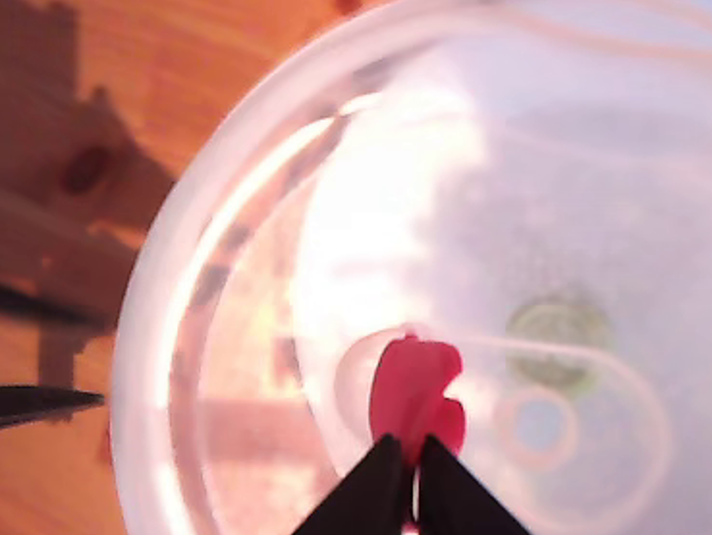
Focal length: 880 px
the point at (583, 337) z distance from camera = 26.5 centimeters
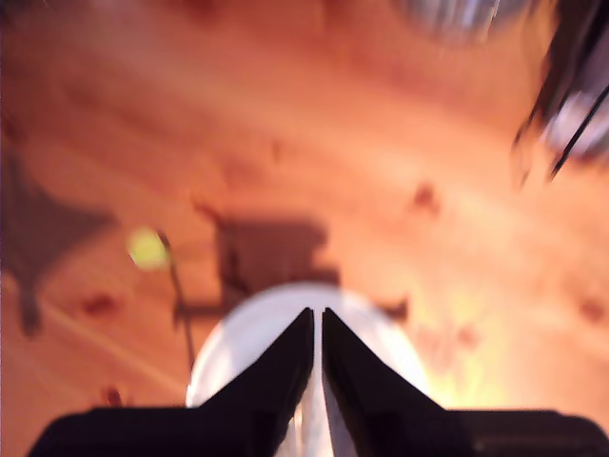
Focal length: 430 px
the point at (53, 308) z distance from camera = 42.5 centimeters
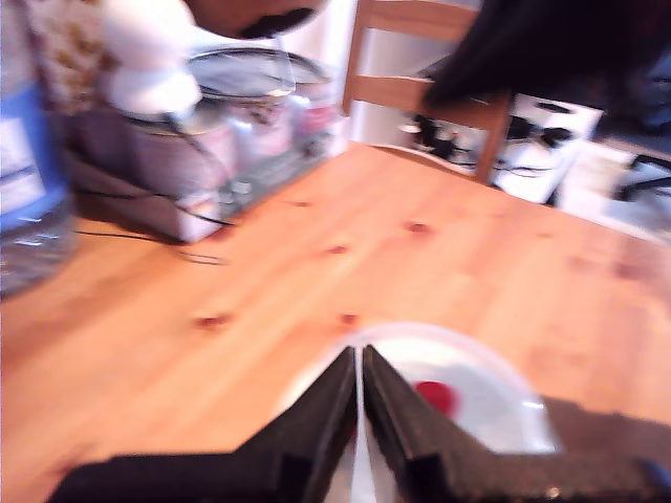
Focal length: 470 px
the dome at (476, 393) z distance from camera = 33.2 centimeters
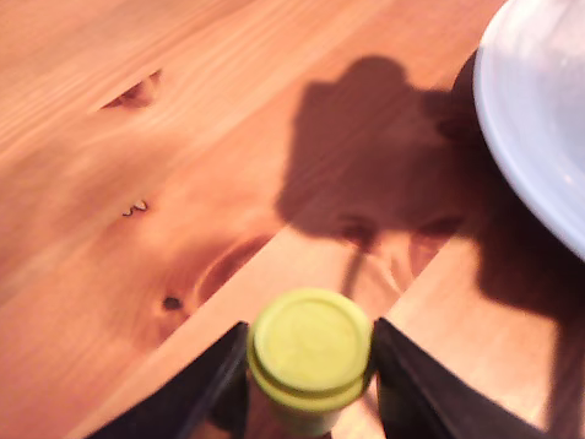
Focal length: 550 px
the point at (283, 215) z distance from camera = 20.2 centimeters
